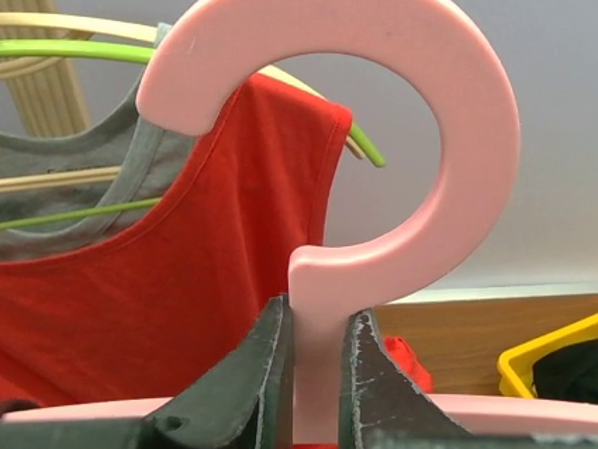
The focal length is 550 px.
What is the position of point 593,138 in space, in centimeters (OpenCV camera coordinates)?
(36.6, -10.7, 64.9)

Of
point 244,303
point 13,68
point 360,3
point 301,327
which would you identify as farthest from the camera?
point 244,303

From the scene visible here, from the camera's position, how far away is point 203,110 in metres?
0.11

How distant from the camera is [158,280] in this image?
0.39m

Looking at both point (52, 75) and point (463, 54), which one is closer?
point (463, 54)

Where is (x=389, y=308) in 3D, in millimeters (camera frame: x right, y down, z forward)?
(131, 123, 788)

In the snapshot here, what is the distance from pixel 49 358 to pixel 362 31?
1.322 ft

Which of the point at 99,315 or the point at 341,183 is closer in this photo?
the point at 99,315

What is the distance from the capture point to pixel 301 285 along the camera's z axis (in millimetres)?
132

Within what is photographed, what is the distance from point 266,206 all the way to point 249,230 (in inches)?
0.88

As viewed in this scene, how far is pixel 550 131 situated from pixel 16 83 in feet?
1.82

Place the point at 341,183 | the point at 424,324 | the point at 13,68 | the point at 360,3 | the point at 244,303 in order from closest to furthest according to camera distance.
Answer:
1. the point at 360,3
2. the point at 13,68
3. the point at 244,303
4. the point at 341,183
5. the point at 424,324

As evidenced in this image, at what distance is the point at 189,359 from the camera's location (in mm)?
457

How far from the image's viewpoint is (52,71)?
1.396 feet

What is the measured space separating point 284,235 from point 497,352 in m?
0.49

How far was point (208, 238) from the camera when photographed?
36.5 cm

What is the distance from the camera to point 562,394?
2.072 feet

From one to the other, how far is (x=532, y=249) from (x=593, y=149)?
18.2 centimetres

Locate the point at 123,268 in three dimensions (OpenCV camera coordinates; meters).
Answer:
(-0.117, 0.029, 0.379)

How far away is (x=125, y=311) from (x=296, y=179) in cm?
16.4

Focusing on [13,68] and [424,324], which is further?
[424,324]

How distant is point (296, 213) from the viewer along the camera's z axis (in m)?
0.36

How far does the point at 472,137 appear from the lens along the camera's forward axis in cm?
11.0
